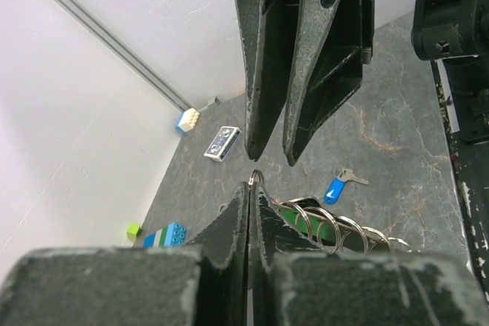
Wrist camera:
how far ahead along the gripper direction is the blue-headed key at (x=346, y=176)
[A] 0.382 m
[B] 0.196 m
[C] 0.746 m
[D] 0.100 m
[B] 0.196 m
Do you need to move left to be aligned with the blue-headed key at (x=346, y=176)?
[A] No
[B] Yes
[A] No
